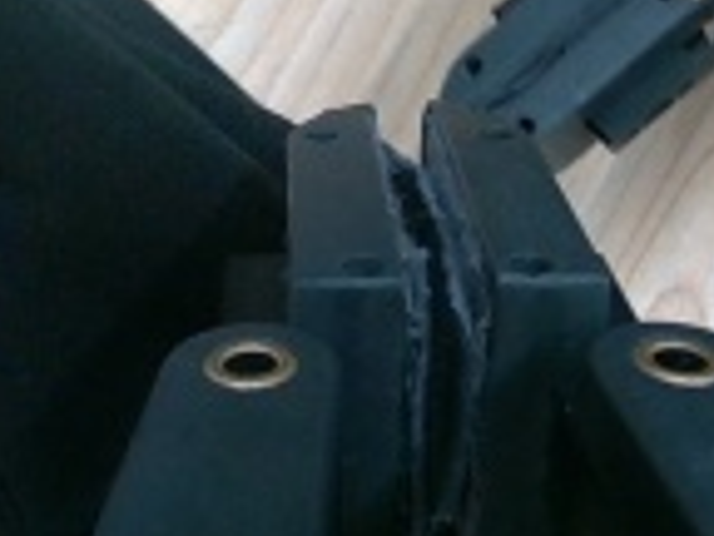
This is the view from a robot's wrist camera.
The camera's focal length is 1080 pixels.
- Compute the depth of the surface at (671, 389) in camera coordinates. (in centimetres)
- about 7.4 cm
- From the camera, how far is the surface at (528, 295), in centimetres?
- about 8.4 cm
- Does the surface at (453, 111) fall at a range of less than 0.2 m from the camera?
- yep
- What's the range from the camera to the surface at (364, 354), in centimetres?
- about 8.6 cm
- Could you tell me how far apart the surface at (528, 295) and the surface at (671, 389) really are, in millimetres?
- about 14 mm
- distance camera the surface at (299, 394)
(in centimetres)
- about 7.4 cm
